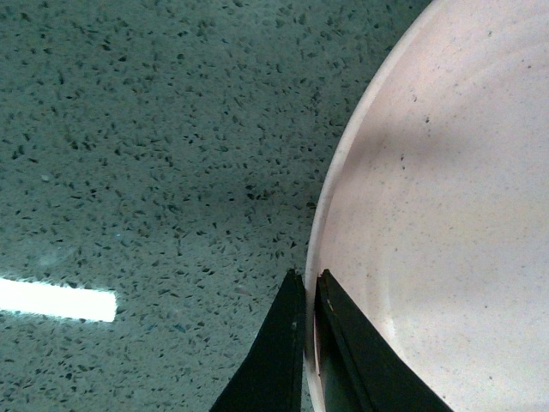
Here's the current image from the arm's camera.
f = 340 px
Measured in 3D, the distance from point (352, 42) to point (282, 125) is 4 cm.
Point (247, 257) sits 13 cm from the camera.
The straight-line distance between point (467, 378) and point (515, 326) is 3 cm.
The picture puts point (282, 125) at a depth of 12 cm.
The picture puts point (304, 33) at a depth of 12 cm.
